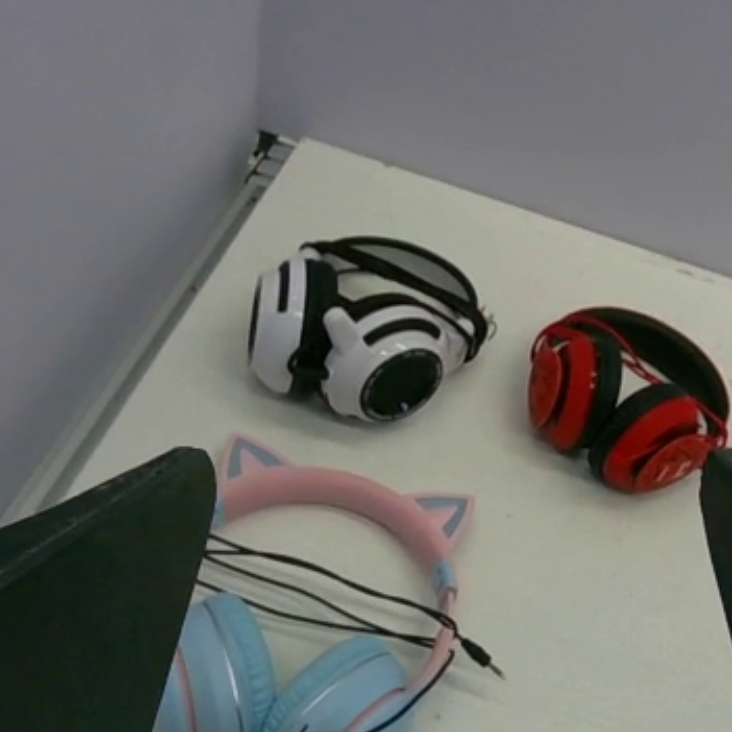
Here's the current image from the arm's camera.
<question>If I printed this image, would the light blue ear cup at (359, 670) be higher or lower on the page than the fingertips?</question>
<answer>lower</answer>
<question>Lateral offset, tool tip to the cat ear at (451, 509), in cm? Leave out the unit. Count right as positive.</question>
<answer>-1.9</answer>
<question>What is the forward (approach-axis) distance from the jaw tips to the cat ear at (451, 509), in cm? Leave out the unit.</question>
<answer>21.0</answer>
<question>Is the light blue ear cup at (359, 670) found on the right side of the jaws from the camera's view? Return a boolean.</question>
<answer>false</answer>
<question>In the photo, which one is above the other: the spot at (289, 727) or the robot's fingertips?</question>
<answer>the robot's fingertips</answer>
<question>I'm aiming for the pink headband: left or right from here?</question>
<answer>left</answer>
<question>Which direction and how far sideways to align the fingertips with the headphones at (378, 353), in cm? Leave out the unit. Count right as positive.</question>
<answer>-6.7</answer>
